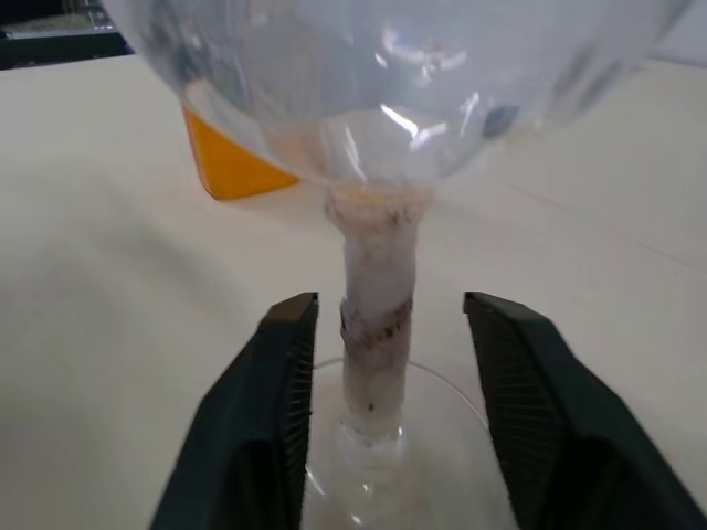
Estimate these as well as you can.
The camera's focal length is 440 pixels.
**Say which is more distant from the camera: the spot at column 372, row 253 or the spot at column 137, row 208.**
spot at column 137, row 208

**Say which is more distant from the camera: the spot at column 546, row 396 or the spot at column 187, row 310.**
spot at column 187, row 310

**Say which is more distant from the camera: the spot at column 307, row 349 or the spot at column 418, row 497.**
spot at column 418, row 497

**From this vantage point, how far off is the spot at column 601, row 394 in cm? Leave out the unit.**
6.4

